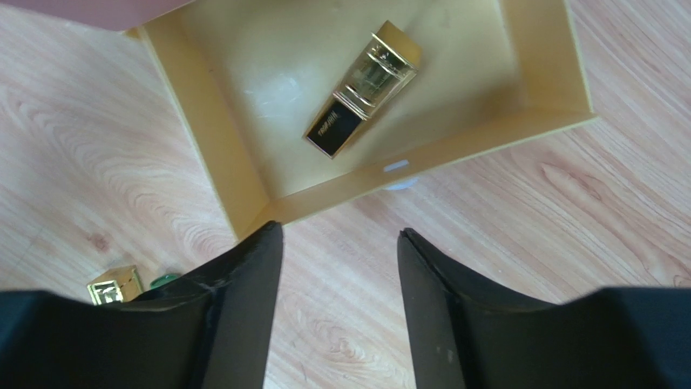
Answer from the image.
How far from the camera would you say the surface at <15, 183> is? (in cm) about 24.9 centimeters
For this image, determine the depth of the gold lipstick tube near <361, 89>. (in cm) about 18.9 centimeters
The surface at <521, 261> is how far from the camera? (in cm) about 24.1 centimeters
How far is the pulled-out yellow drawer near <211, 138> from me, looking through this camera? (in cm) about 18.7 centimeters
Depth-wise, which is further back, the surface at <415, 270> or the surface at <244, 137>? the surface at <244, 137>
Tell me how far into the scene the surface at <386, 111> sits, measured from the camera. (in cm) about 22.2 centimeters
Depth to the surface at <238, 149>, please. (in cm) about 22.0 centimeters
